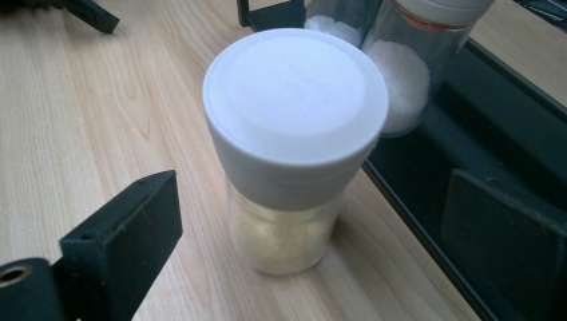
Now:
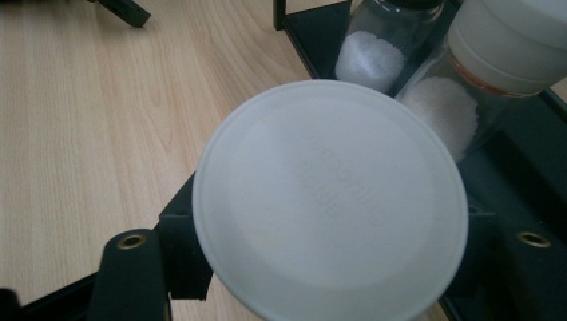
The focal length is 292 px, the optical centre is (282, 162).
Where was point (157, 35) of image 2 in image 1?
[127, 39]
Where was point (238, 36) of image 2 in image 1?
[207, 34]
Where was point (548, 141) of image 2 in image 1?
[498, 96]
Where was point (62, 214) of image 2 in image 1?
[41, 207]
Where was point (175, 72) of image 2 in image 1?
[149, 69]
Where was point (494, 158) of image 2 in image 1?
[453, 114]
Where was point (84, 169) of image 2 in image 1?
[63, 162]
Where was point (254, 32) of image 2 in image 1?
[222, 30]
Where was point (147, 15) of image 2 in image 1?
[116, 20]
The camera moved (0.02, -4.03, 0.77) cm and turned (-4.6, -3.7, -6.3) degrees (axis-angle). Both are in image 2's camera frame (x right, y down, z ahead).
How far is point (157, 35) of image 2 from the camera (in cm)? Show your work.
Same point in image 1: (127, 39)
Lens distortion: small
With the camera's turn undone = (127, 39) rotated by (4.6, 3.7, 6.3) degrees = (160, -1)
Disparity in y = -1 - 35 = -36 px
Pixels from centre = -1 - 162 = -163 px
Depth = (focal length * move down - pixels from centre * move ahead) / disparity = (292 * (-4.03) - (-163) * 0.77) / (-36) = (-1176.76 - (-125.51)) / (-36) = -1051.25 / (-36) = 29.2 cm
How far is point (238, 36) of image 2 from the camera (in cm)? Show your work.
Same point in image 1: (207, 34)
Lens distortion: small
With the camera's turn undone = (207, 34) rotated by (4.6, 3.7, 6.3) degrees = (240, 0)
Disparity in y = 0 - 36 = -36 px
Pixels from centre = 0 - 162 = -162 px
Depth = (focal length * move down - pixels from centre * move ahead) / disparity = (292 * (-4.03) - (-162) * 0.77) / (-36) = (-1176.76 - (-124.74)) / (-36) = -1052.02 / (-36) = 29.2 cm
